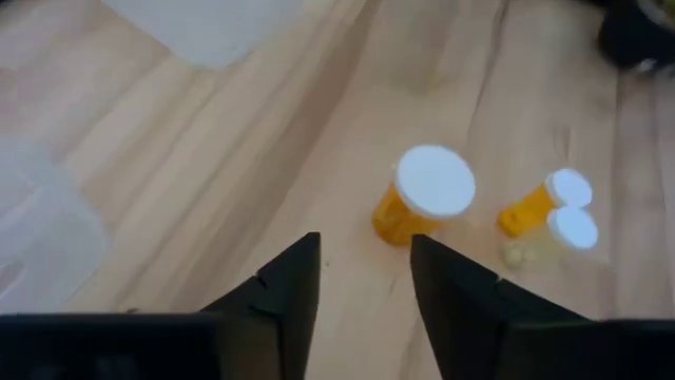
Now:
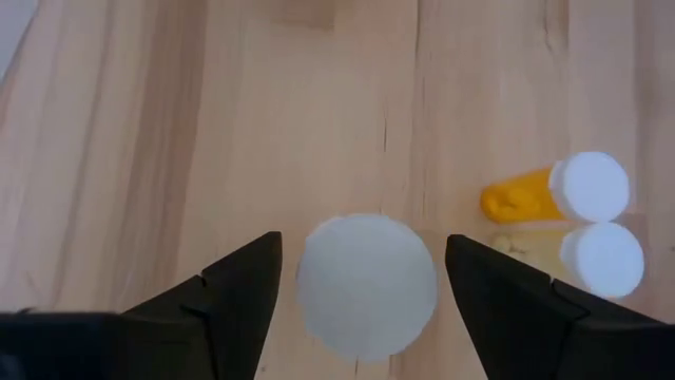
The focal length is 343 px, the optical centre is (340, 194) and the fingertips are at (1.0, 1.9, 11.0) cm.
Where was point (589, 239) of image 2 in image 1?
[562, 211]
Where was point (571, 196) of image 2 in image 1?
[555, 188]
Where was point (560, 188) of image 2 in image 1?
[550, 184]
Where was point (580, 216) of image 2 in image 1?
[560, 200]
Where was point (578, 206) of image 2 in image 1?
[559, 194]
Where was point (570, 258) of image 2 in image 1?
[552, 224]
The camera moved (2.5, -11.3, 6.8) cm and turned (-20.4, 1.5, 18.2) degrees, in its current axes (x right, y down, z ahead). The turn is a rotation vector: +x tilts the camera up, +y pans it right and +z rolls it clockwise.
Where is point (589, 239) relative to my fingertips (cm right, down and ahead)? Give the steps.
Match in image 1: (562, 211)
Lens distortion: small
Without the rotation = (562, 211) rotated by (20.4, -1.5, -18.2) degrees = (541, 12)
Parallax in y = 12 - 239 = -227 px
Pixels from centre = 12 - 194 = -182 px
Depth = (focal length * move down - pixels from centre * move ahead) / parallax = (343 * (-11.3) - (-182) * 6.8) / (-227) = (-3875.9 - (-1237.6)) / (-227) = -2638.3 / (-227) = 11.6 cm
Right of the camera = (x - centre x) * depth / focal length = (589 - 340) * 11.6 / 343 = 8.4 cm
Down from the camera = (y - centre y) * depth / focal length = (239 - 194) * 11.6 / 343 = 1.5 cm
From the fingertips = (right, down, depth) - fingertips = (8.4, 1.5, 11.6) - (1.0, 1.9, 11.0) = (7.4, -0.4, 0.6) cm
Between the fingers? no
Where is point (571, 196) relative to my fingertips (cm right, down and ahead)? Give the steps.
Match in image 1: (555, 188)
Lens distortion: small
Without the rotation = (555, 188) rotated by (20.4, -1.5, -18.2) degrees = (532, -12)
Parallax in y = -12 - 196 = -208 px
Pixels from centre = -12 - 194 = -206 px
Depth = (focal length * move down - pixels from centre * move ahead) / parallax = (343 * (-11.3) - (-206) * 6.8) / (-208) = (-3875.9 - (-1400.8)) / (-208) = -2475.1 / (-208) = 11.9 cm
Right of the camera = (x - centre x) * depth / focal length = (571 - 340) * 11.9 / 343 = 8.0 cm
Down from the camera = (y - centre y) * depth / focal length = (196 - 194) * 11.9 / 343 = 0.1 cm
From the fingertips = (right, down, depth) - fingertips = (8.0, 0.1, 11.9) - (1.0, 1.9, 11.0) = (7.0, -1.8, 0.9) cm
Between the fingers? no
